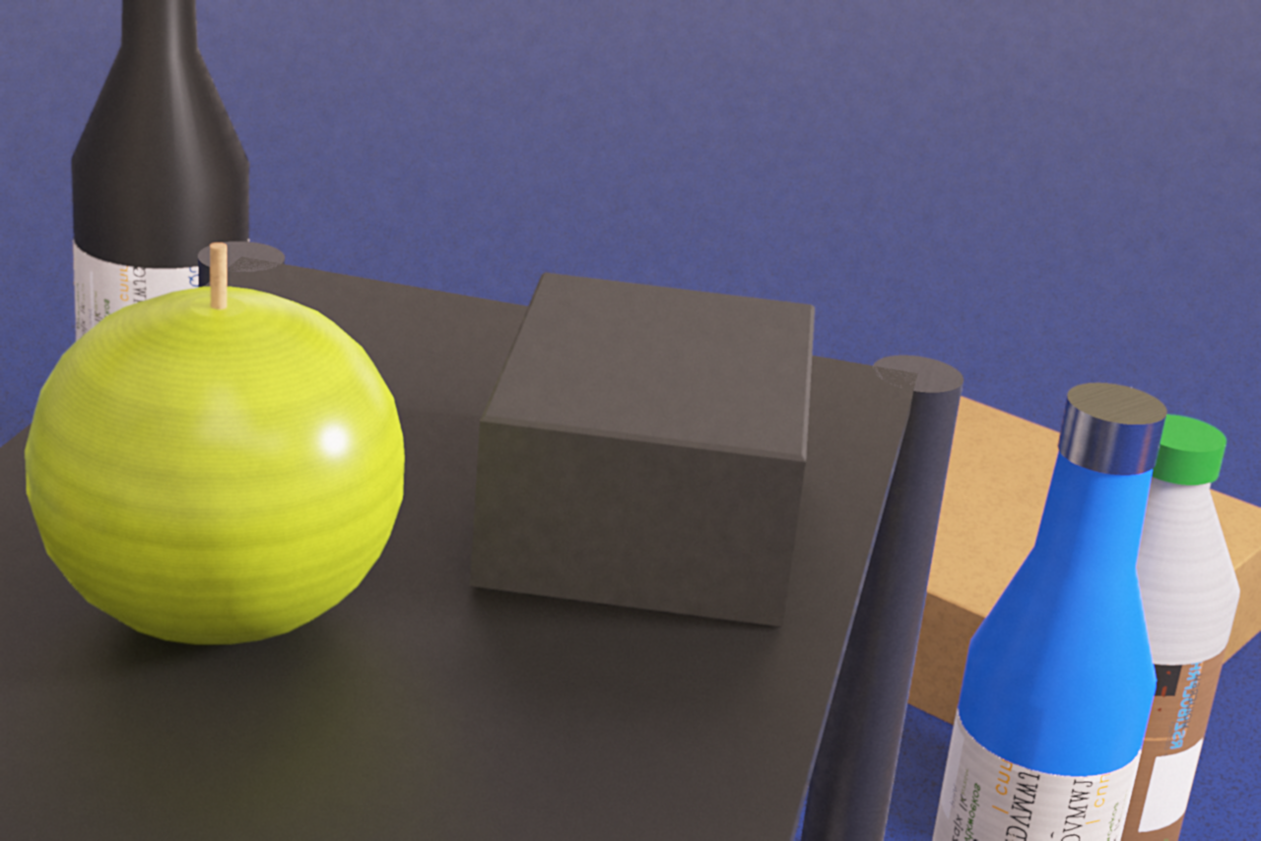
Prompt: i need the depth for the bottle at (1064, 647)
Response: 24.1 inches

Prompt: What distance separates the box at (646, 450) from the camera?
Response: 13.1 inches

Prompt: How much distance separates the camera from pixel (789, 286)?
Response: 52.0 inches

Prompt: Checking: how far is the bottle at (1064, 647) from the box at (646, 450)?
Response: 12.4 inches

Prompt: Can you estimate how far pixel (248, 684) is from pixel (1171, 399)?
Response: 38.2 inches

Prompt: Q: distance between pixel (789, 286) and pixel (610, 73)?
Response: 20.0 inches

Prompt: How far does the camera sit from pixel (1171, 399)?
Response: 47.3 inches

